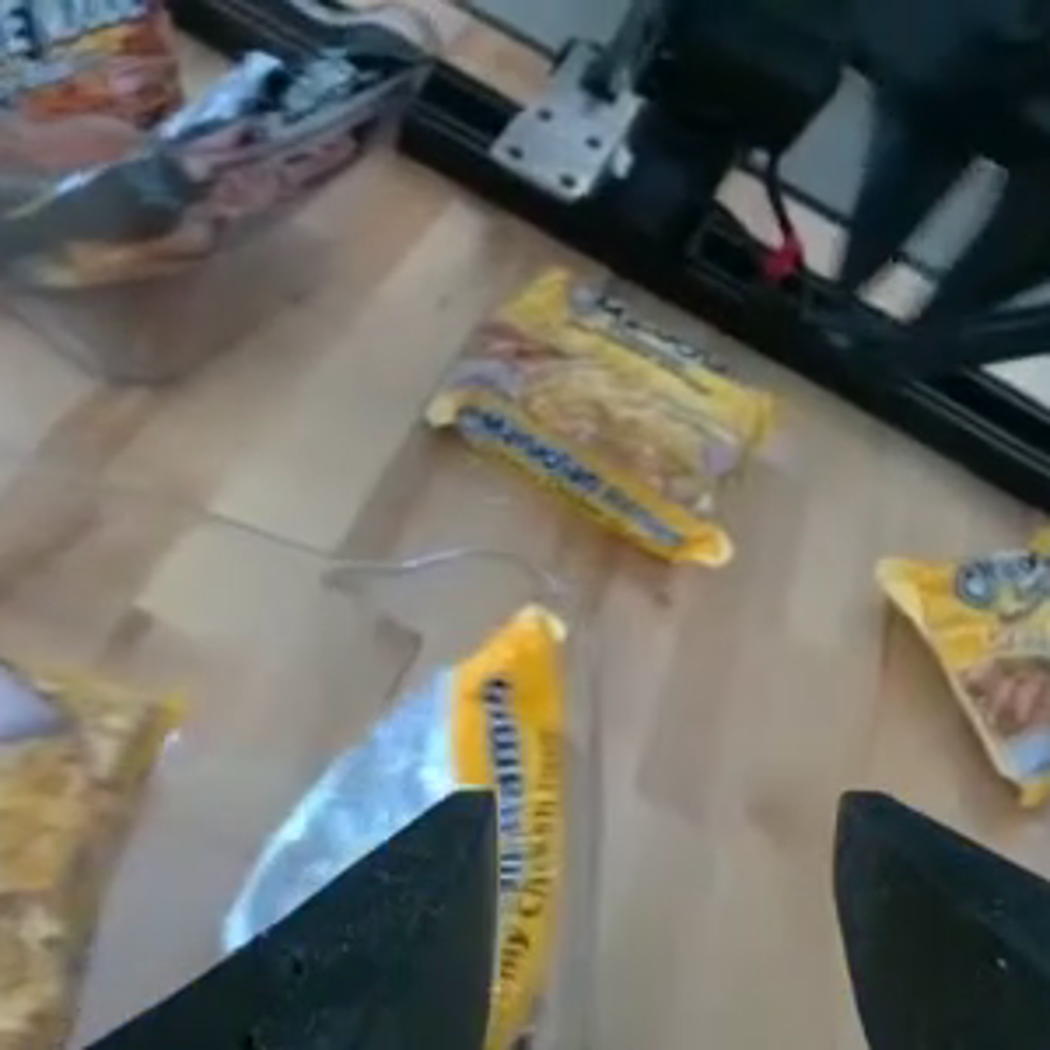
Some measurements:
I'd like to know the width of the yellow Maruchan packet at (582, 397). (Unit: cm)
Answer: 11.9 cm
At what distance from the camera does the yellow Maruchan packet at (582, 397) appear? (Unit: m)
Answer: Somewhere near 0.456 m.
